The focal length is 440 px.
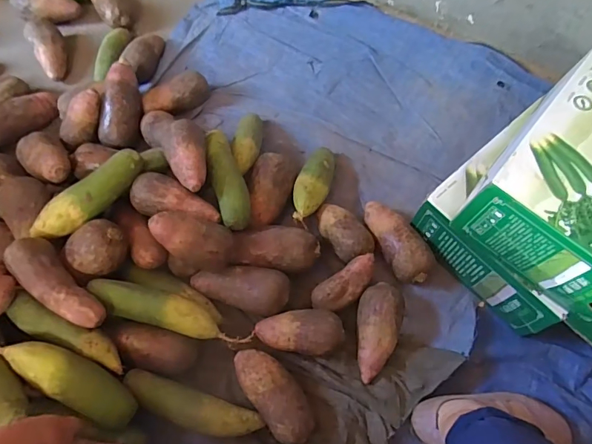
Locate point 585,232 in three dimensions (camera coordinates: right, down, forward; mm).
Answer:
(356, 12, 538)

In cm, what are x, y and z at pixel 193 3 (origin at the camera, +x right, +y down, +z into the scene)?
(-25.3, -53.8, 107.8)

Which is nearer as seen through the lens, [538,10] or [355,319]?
[355,319]

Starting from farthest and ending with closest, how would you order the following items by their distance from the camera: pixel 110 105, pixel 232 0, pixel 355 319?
pixel 232 0
pixel 110 105
pixel 355 319

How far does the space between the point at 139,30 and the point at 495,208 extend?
90.1 cm

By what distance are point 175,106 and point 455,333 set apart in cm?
69.3

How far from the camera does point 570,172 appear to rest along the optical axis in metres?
0.563

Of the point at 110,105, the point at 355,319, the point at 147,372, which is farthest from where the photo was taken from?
the point at 110,105

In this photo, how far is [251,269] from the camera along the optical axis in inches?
28.61

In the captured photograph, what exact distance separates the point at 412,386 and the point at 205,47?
2.792 feet

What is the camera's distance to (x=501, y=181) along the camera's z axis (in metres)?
0.560

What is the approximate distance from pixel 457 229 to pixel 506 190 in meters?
0.133

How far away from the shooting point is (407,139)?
90.5 centimetres

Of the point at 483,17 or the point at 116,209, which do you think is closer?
the point at 116,209

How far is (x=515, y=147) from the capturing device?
59.1 cm

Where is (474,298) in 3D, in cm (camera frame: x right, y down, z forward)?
(31.3, 13.3, 76.7)

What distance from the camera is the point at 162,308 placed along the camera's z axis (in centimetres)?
65.3

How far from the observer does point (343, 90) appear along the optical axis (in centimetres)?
97.4

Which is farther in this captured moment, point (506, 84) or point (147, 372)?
point (506, 84)

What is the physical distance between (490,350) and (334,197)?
1.254 ft

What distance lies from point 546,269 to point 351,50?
2.159 feet

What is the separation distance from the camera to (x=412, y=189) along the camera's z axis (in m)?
0.856

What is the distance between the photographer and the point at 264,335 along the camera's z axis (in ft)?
2.287
